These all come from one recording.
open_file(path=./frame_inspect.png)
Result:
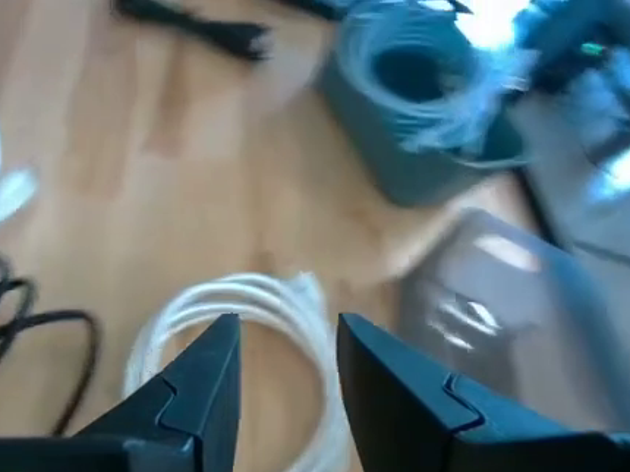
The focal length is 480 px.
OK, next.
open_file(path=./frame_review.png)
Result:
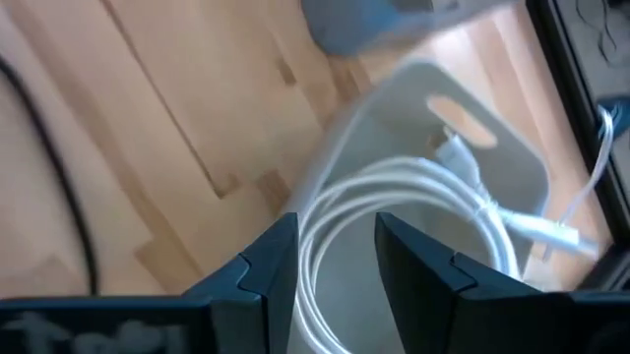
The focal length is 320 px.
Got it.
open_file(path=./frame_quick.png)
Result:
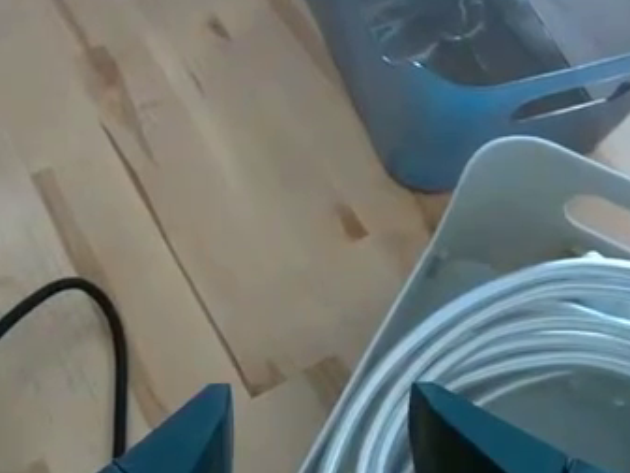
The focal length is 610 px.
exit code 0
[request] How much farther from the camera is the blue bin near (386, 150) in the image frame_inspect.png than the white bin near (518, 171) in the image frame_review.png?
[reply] 20.4 cm
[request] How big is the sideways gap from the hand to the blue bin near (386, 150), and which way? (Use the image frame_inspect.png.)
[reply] 10.3 cm to the right
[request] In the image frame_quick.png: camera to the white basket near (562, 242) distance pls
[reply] 24.3 cm
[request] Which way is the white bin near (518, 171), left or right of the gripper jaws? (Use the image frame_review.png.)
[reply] Right
